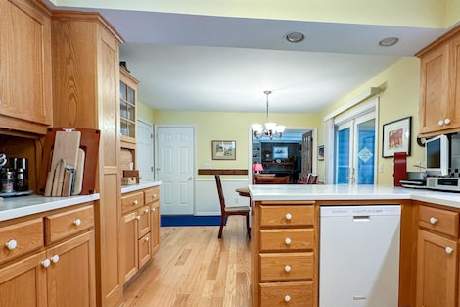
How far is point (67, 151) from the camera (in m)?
1.609
